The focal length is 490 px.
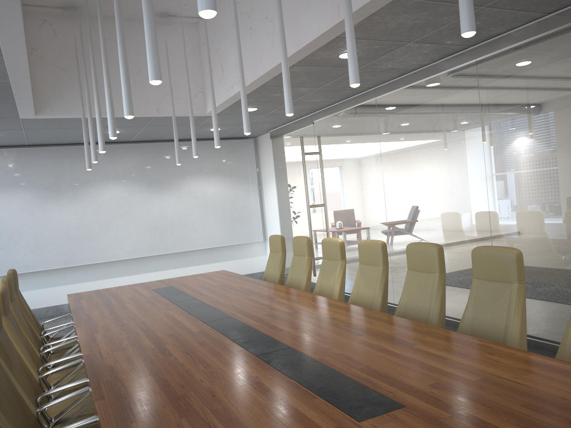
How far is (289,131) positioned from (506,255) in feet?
23.8

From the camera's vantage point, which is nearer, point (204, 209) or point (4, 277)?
point (4, 277)

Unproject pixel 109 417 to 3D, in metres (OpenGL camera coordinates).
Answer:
(-0.90, -1.04, -2.51)

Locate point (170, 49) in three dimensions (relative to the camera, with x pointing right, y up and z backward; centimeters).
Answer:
(-189, 270, -812)

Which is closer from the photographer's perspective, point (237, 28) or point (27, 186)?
point (237, 28)

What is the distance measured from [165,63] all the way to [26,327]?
4.74 m

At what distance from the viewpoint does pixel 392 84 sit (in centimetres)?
725

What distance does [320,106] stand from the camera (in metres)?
8.76

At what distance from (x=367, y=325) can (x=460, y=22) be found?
7.39ft

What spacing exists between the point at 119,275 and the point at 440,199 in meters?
7.20

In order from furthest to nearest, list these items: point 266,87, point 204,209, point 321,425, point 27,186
point 204,209, point 27,186, point 266,87, point 321,425

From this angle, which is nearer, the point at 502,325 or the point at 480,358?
the point at 480,358

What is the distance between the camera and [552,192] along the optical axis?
5.16 metres

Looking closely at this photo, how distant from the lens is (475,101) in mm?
5947

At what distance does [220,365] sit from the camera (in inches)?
125

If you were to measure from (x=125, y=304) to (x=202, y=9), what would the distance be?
4.49 meters

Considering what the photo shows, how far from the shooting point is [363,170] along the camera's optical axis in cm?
816

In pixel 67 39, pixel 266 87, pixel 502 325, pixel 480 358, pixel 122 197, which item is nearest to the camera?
pixel 480 358

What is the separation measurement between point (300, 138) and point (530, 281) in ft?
17.3

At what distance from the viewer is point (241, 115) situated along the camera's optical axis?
8.84m

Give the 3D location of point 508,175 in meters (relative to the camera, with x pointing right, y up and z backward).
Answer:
(2.54, 0.44, -5.63)

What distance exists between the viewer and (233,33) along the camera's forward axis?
6.89 m

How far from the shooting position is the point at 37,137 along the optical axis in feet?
30.1
